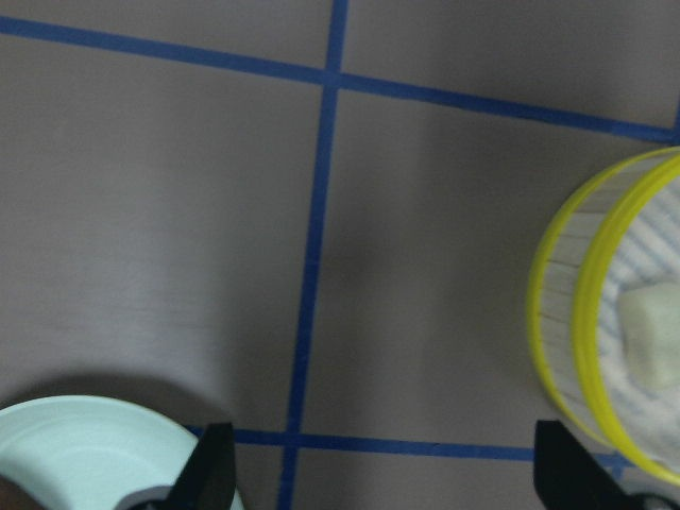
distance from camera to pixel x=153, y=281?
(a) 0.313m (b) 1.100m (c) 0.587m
(a)

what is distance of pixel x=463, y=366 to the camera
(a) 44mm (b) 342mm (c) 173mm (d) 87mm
(b)

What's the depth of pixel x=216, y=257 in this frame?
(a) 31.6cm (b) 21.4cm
(a)

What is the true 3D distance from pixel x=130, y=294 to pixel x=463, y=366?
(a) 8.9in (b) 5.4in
(a)

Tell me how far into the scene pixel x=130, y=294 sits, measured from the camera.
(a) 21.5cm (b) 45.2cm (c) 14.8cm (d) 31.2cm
(d)

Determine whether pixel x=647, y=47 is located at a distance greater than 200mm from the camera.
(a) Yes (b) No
(a)

